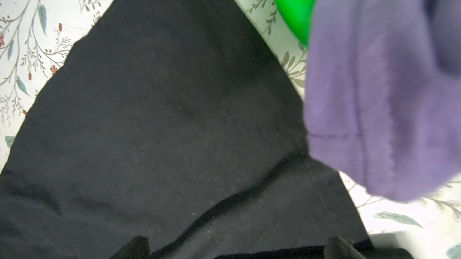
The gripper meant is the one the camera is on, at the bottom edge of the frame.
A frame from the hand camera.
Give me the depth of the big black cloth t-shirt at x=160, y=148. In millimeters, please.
The photo places the big black cloth t-shirt at x=160, y=148 at a depth of 203 mm.
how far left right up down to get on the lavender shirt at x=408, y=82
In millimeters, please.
To aim the arm at the lavender shirt at x=408, y=82, jog it 36 mm to the right and 81 mm up.
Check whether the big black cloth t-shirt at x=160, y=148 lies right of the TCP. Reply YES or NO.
NO.
